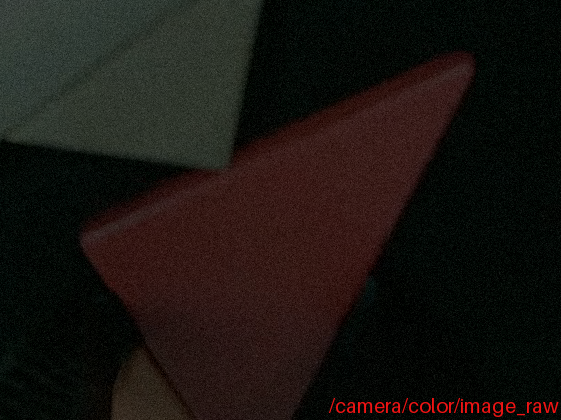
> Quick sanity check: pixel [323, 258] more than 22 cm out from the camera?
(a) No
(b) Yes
(a) No
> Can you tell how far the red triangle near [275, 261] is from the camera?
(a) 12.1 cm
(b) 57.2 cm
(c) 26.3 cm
(a) 12.1 cm
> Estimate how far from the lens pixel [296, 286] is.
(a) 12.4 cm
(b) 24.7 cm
(a) 12.4 cm
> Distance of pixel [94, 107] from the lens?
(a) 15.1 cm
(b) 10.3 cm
(b) 10.3 cm
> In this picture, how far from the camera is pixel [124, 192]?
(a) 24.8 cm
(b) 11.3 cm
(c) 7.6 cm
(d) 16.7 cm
(b) 11.3 cm
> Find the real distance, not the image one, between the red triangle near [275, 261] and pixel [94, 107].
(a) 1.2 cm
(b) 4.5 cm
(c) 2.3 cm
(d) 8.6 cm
(b) 4.5 cm
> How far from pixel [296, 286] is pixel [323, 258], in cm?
0.8 cm.
